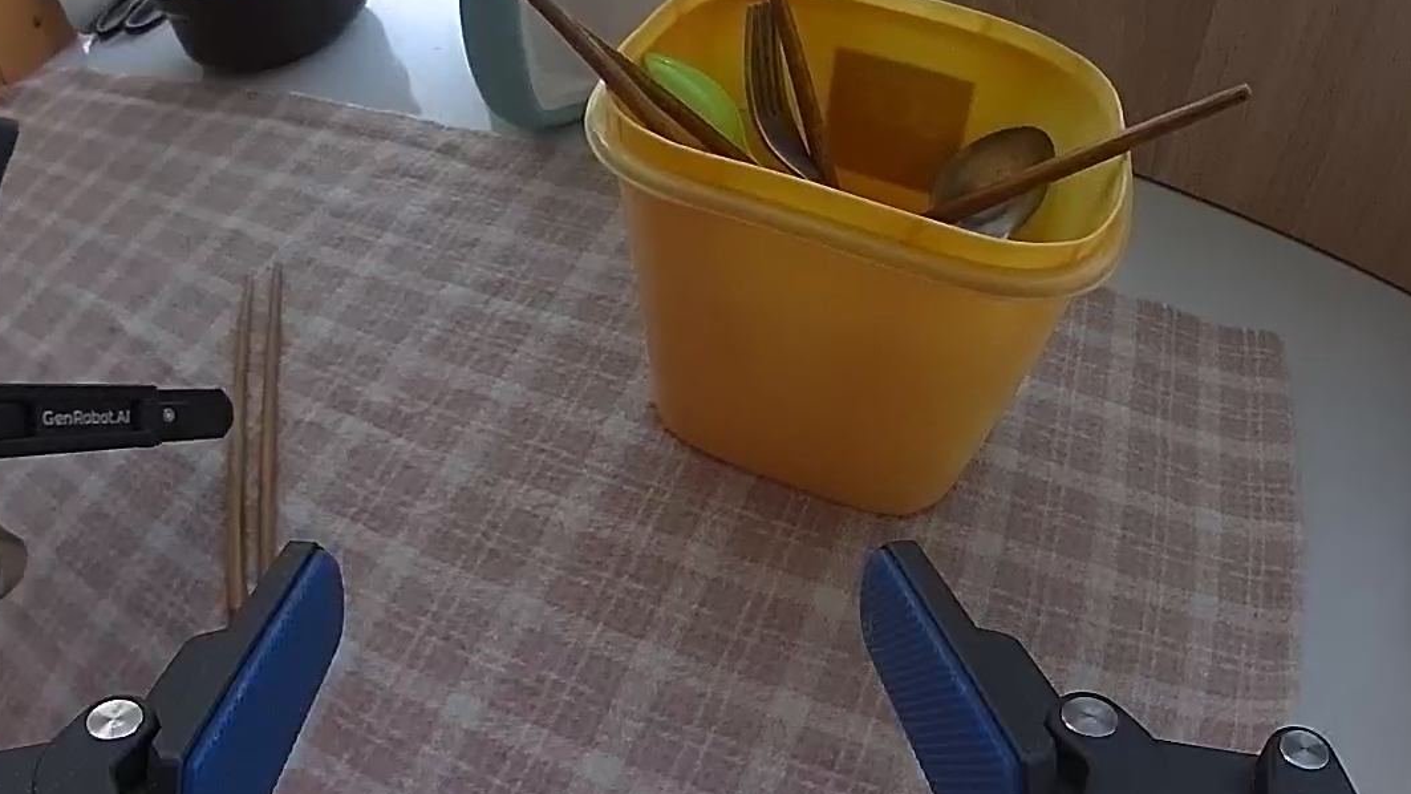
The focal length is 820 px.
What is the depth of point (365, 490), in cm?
29.5
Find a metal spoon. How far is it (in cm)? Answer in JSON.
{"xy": [998, 149], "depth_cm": 24.4}
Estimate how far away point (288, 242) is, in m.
0.389
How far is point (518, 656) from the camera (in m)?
0.252
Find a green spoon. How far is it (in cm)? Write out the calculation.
Pixel: (673, 77)
Edges: (649, 53), (744, 128)
Span in the image = sqrt((744 - 649)^2 + (128 - 53)^2) = 121 px
Real span: about 3.7 cm
Distance from the camera = focal length * real span / span in the image = 820 * 3.7 / 121 = 25.1 cm
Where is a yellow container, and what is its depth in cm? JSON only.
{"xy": [843, 347], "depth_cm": 20.7}
